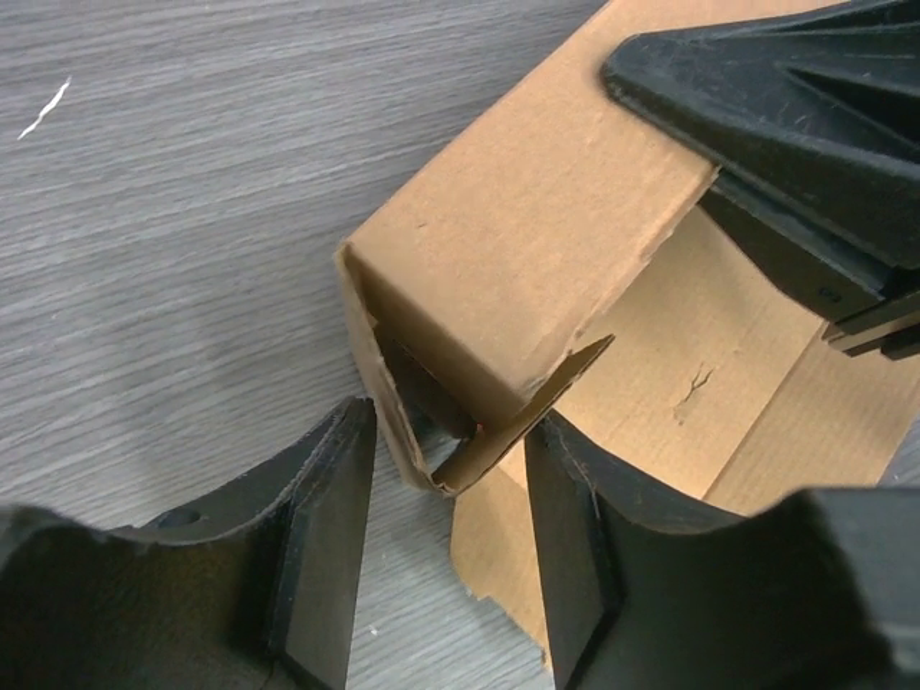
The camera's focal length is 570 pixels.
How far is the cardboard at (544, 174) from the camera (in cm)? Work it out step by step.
True span ~ 4.9 cm
Edges: (484, 115), (643, 269)
Span in the image = sqrt((643 - 484)**2 + (269 - 115)**2) = 221 px
Depth = focal length * true span / span in the image = 570 * 4.9 / 221 = 12.6 cm
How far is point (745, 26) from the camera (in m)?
0.123
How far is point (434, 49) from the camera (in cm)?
22.0
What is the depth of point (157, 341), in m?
0.181
